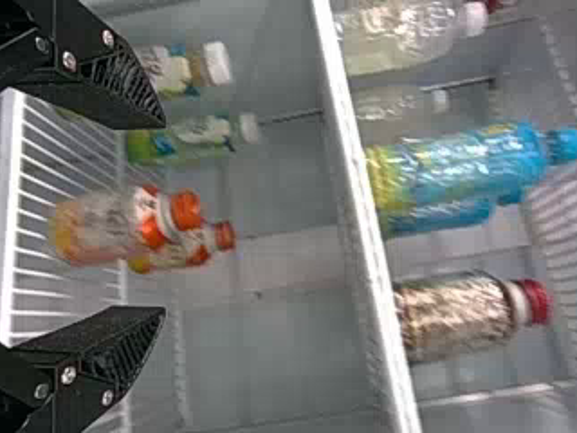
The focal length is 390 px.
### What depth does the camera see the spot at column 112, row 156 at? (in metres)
approximately 0.519 metres

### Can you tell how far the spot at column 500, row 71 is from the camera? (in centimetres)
approximately 59.5 centimetres

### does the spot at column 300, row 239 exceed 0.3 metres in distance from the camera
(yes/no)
yes

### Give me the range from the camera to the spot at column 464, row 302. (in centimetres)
approximately 29.4 centimetres

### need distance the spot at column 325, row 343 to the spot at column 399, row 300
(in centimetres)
approximately 30.2 centimetres

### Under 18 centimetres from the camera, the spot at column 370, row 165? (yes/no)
no

